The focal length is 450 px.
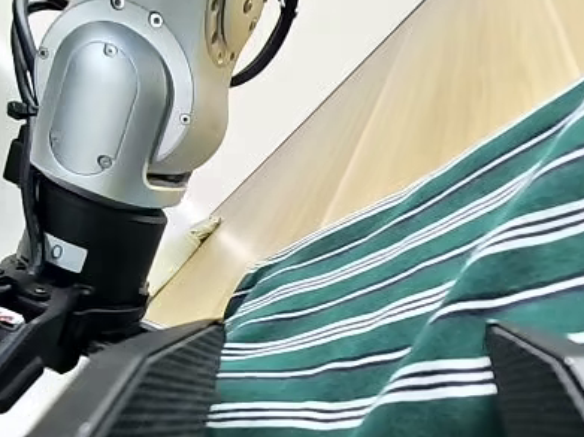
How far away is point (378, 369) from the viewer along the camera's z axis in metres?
0.167

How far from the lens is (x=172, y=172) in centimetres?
22.8

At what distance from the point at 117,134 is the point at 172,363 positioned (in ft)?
0.526

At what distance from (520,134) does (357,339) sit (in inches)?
4.68

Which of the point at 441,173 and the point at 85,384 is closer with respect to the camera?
the point at 85,384

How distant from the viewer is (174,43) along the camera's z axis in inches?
8.20

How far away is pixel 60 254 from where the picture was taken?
22.9 centimetres

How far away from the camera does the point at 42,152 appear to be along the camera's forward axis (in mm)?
217

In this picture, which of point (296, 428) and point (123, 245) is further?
point (123, 245)

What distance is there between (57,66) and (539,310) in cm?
20.9

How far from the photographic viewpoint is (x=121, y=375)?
0.069 m

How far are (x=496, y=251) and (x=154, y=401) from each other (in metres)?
0.108

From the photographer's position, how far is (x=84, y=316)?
227 millimetres

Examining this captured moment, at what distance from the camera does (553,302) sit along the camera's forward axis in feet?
0.372

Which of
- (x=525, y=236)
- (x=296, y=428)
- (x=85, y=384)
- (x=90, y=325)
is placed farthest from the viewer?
(x=90, y=325)

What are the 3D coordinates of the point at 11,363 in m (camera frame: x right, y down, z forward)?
(-0.115, 0.061, 0.196)

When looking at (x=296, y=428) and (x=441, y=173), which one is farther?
(x=441, y=173)

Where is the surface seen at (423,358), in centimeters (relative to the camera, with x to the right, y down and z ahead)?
(3.9, 4.2, 12.7)

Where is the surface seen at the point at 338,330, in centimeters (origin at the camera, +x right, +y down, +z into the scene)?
(2.2, 5.3, 21.0)

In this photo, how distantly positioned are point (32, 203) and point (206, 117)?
0.090m

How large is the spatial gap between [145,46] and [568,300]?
18.9 centimetres

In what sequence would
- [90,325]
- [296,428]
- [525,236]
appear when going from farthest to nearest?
[90,325] → [296,428] → [525,236]

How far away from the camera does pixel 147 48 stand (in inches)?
8.22
